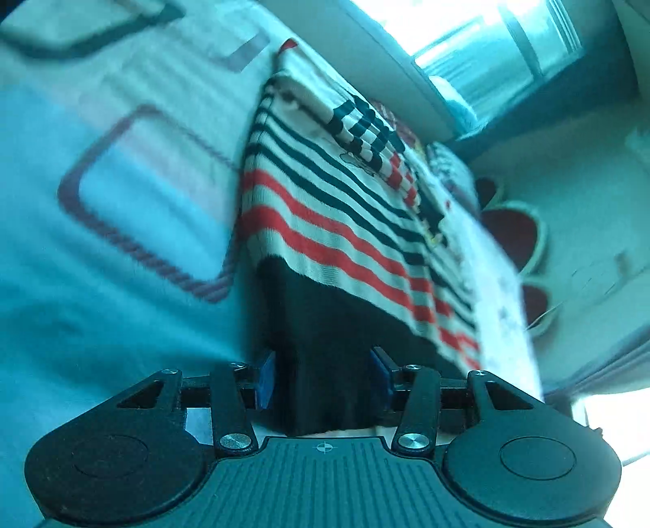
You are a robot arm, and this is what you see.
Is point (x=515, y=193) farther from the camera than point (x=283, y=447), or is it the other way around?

point (x=515, y=193)

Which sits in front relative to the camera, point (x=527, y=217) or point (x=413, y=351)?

point (x=413, y=351)

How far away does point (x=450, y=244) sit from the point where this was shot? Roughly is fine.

51 centimeters

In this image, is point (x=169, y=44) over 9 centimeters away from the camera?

yes

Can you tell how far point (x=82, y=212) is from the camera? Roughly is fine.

10 centimeters

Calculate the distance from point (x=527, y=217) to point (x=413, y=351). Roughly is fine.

209 centimeters

